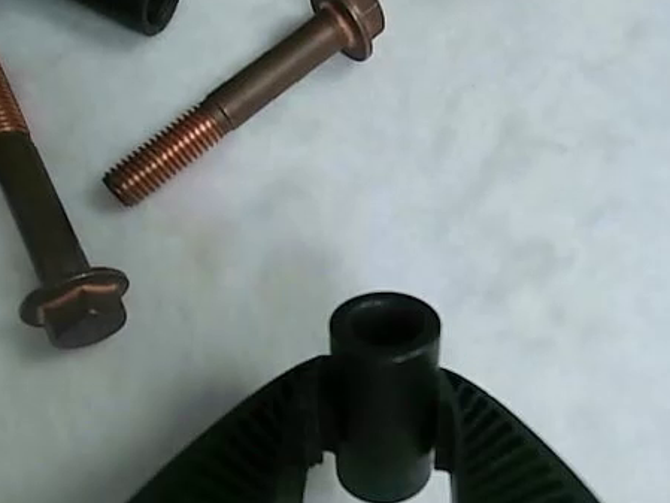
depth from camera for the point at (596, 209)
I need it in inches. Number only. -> 6.6
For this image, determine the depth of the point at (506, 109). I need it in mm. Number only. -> 173
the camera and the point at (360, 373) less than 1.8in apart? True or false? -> False.
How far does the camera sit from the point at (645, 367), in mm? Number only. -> 154
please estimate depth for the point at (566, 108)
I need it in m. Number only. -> 0.175
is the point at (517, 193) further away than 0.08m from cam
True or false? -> True.
